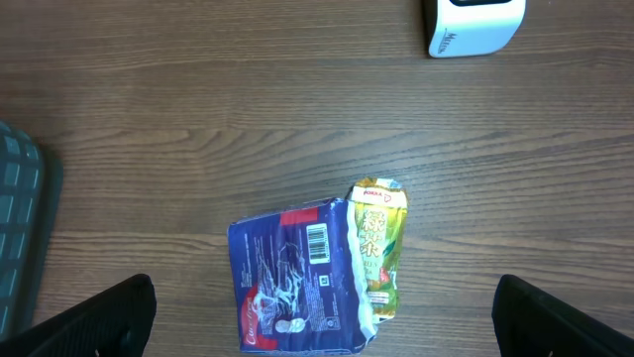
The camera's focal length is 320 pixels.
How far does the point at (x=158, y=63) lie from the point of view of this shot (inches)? Looks like 15.9 inches.
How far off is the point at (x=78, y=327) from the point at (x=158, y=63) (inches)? I get 16.2 inches.
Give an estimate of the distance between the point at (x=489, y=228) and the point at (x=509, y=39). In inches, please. Close to 8.3 inches.
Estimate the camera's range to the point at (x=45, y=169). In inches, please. About 13.8 inches.
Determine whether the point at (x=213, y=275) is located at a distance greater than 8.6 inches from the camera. Yes
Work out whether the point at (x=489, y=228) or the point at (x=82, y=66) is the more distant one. The point at (x=82, y=66) is further.
